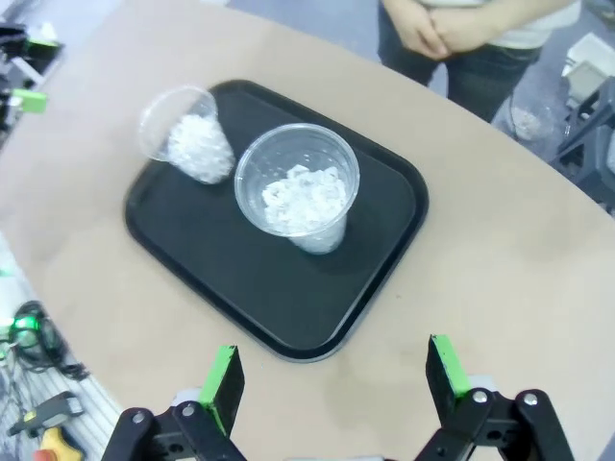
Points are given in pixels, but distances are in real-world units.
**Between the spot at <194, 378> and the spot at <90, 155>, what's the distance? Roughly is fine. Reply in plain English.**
The direct distance between the spot at <194, 378> and the spot at <90, 155> works out to 43cm.

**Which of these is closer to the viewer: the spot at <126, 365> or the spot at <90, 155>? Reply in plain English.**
Between the spot at <126, 365> and the spot at <90, 155>, the one more in the foreground is the spot at <126, 365>.

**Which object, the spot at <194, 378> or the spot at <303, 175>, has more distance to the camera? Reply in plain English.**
When the spot at <194, 378> and the spot at <303, 175> are compared by camera distance, the farther is the spot at <194, 378>.

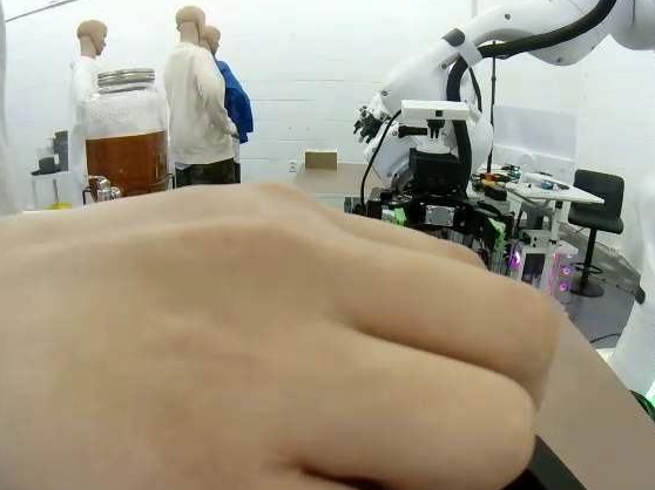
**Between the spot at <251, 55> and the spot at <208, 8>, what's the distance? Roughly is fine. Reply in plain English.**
The direct distance between the spot at <251, 55> and the spot at <208, 8> works out to 64cm.

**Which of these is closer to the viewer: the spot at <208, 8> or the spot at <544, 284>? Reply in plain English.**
Between the spot at <208, 8> and the spot at <544, 284>, the one more in the foreground is the spot at <544, 284>.

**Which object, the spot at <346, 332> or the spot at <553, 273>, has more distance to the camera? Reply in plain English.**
When the spot at <346, 332> and the spot at <553, 273> are compared by camera distance, the farther is the spot at <553, 273>.

